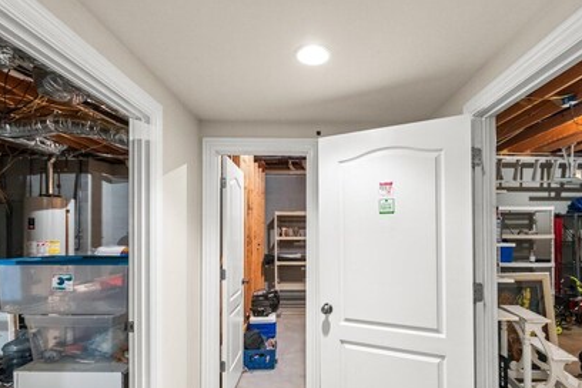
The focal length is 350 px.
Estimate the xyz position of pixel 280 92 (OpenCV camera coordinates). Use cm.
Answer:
(-6, -61, 227)

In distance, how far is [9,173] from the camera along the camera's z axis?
516 cm

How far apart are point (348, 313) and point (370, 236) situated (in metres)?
0.52

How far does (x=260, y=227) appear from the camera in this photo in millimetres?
5984

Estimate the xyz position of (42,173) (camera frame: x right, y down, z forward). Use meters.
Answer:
(-3.32, -0.24, 5.00)

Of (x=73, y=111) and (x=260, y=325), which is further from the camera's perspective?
(x=260, y=325)

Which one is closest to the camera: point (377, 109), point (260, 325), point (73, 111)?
point (377, 109)

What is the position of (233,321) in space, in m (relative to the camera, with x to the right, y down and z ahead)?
(-0.50, 1.14, 3.04)

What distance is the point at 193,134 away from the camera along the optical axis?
8.80ft

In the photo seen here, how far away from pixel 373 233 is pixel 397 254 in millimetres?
201

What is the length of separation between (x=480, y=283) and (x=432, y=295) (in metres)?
0.26

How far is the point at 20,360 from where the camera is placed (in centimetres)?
316

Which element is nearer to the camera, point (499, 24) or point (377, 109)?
point (499, 24)

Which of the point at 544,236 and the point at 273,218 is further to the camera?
the point at 273,218

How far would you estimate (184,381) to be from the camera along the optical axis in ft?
7.64

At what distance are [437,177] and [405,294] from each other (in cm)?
69

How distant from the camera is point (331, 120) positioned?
280 cm

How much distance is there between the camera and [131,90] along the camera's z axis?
1.81m

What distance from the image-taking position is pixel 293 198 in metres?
6.80

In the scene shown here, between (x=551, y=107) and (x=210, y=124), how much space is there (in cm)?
270

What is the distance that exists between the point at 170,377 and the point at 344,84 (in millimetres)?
2051

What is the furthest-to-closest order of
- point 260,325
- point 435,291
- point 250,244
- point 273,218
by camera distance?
point 273,218
point 250,244
point 260,325
point 435,291

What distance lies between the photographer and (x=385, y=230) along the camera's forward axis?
6.87 ft
